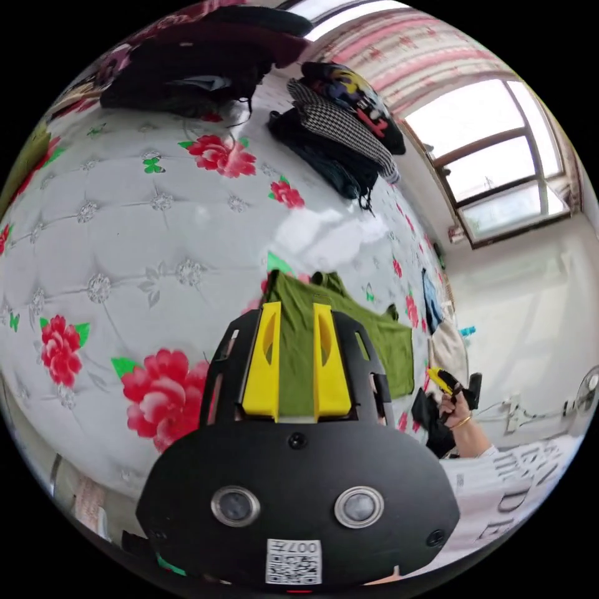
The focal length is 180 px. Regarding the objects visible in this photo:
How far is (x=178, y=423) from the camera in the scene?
0.549ft

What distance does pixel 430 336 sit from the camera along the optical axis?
2.832ft

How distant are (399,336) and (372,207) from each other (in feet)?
1.933

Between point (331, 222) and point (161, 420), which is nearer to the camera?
point (161, 420)

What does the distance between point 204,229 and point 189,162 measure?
0.180 meters

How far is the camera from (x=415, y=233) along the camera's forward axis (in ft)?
4.049

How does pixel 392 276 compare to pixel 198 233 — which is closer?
pixel 198 233

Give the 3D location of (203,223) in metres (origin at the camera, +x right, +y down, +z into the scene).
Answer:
(-0.163, -0.134, 0.249)

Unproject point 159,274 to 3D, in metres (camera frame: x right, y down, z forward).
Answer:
(-0.198, -0.042, 0.196)

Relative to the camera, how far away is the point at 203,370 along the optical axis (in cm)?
20.8

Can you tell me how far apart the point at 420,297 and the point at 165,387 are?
3.658 ft

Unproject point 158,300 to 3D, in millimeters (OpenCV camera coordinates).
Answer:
(-192, -5, 190)

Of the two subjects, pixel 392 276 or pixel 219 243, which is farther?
pixel 392 276

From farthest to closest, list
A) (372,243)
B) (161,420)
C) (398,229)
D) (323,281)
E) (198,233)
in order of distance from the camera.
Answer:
(398,229) → (372,243) → (323,281) → (198,233) → (161,420)

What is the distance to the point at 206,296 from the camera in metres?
0.233

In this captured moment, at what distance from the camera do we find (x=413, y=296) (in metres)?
0.779

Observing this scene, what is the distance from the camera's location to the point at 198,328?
21.7 cm

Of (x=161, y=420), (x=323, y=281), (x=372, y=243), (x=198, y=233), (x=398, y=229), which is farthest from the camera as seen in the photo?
(x=398, y=229)

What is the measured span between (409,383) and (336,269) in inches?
20.62

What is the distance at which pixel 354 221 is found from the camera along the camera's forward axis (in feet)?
1.812

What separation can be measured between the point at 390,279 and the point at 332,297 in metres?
0.380

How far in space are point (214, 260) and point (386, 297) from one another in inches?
21.04

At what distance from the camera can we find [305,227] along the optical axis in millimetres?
393
